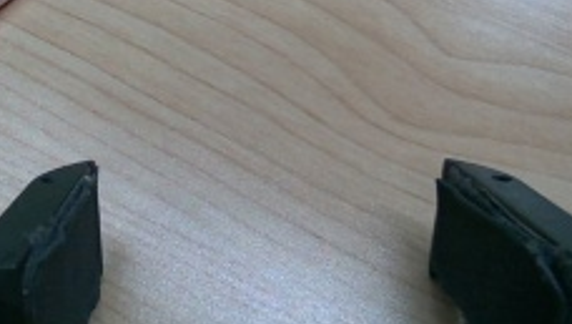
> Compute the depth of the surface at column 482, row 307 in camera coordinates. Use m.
About 0.082 metres from the camera.
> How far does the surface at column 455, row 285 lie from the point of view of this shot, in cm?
The depth is 9.3 centimetres.
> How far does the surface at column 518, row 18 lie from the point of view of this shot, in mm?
150 millimetres or so.
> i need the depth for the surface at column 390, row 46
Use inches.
The surface at column 390, row 46 sits about 5.6 inches away.
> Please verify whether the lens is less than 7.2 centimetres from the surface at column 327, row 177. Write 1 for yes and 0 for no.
0
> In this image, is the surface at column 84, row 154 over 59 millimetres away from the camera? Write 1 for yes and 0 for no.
1
